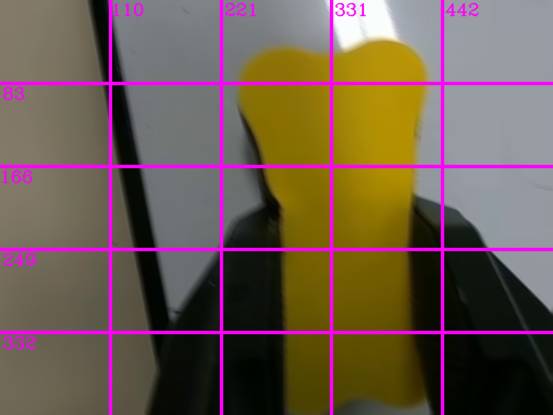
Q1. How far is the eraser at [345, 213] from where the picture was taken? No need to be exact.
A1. 9 cm

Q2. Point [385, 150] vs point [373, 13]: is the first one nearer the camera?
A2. Yes

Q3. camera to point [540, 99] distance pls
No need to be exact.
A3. 11 cm

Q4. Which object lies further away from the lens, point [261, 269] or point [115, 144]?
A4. Point [115, 144]

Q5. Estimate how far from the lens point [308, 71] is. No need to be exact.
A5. 9 cm

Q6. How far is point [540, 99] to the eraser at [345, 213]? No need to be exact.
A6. 6 cm

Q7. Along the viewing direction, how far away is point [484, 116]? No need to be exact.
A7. 11 cm

